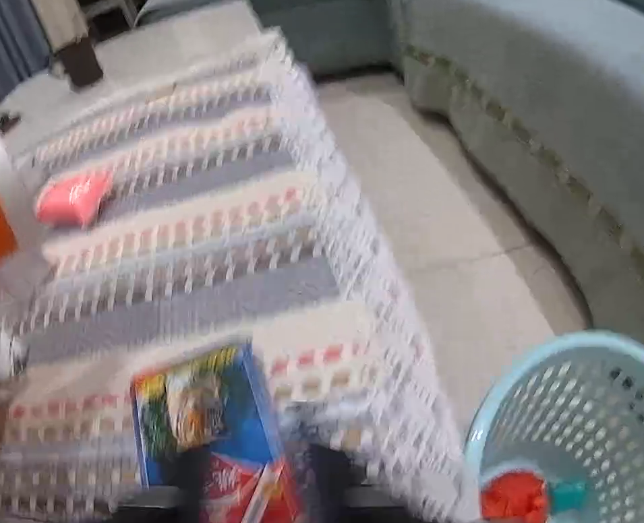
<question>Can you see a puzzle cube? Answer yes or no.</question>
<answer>no</answer>
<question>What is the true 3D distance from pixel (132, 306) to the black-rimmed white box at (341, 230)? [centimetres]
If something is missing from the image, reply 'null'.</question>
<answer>null</answer>
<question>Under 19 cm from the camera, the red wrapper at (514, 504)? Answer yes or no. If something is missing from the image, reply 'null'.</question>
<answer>no</answer>
